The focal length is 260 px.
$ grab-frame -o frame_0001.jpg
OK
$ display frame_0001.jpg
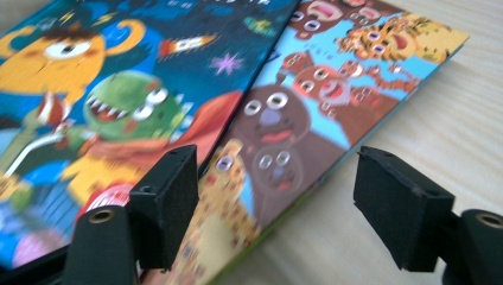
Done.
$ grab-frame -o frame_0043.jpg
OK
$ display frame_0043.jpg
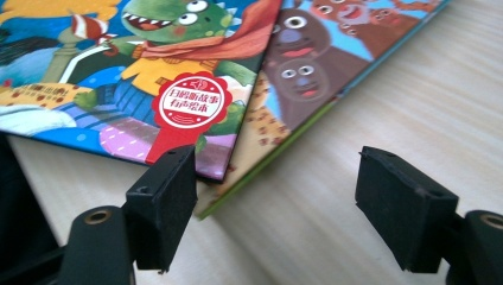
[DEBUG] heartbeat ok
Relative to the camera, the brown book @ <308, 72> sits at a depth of 13.6 centimeters.
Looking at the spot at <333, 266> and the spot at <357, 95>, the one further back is the spot at <357, 95>.
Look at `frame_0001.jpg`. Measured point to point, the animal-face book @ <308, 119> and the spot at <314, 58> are 5.3 centimeters apart.
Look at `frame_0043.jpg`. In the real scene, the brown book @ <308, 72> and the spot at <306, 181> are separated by 5.8 centimeters, point to point.
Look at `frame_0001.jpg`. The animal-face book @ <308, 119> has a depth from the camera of 15.1 centimeters.
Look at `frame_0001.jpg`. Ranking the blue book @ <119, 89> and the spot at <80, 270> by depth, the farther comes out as the blue book @ <119, 89>.
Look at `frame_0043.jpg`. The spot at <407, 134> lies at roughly 14.7 centimeters from the camera.
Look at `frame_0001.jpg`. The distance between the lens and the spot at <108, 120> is 15.5 centimeters.
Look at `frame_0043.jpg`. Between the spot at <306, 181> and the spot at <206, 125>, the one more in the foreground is the spot at <206, 125>.
